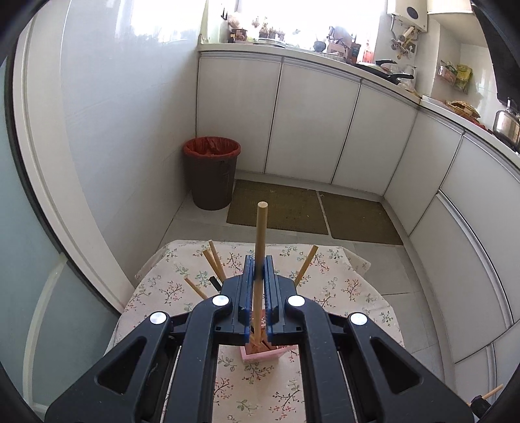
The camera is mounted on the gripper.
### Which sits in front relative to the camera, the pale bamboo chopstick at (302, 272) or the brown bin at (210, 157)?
the pale bamboo chopstick

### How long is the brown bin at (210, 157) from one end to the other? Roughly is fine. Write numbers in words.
three hundred seventy-one millimetres

